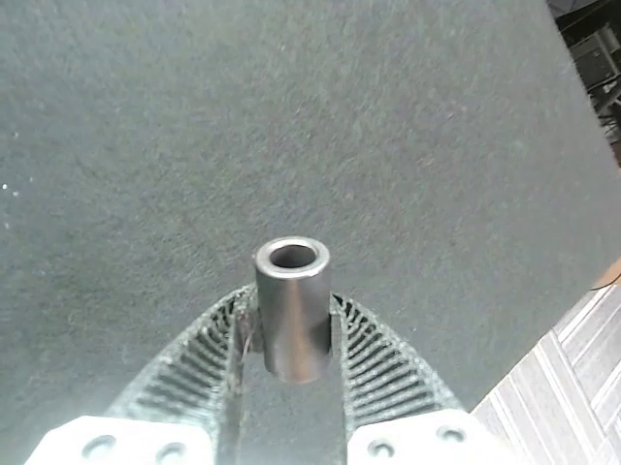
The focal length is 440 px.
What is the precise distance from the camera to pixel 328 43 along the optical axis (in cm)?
25.0

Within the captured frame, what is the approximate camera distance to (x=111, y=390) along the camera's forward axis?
0.165 meters

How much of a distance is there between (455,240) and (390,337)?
0.580 ft

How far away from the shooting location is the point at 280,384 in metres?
0.199

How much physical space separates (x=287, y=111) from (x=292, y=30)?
48 mm

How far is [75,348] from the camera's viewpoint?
0.162 meters

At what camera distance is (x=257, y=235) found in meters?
0.207

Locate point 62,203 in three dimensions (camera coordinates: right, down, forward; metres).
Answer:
(-0.093, -0.008, 0.170)

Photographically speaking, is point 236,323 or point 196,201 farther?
point 196,201

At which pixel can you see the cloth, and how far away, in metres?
(145, 117), 0.192 metres

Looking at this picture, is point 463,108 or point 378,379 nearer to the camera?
point 378,379

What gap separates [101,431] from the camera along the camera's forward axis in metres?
0.074

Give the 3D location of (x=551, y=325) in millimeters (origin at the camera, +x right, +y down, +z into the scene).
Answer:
(162, 66, 291)

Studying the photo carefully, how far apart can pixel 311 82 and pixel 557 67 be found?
24.2cm

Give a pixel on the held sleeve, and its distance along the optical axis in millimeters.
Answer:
(292, 319), 111 millimeters

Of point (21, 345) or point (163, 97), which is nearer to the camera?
point (21, 345)

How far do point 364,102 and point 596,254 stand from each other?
0.221 metres

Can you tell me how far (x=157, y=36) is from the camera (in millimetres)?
202

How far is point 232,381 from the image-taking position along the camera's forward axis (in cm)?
9.3
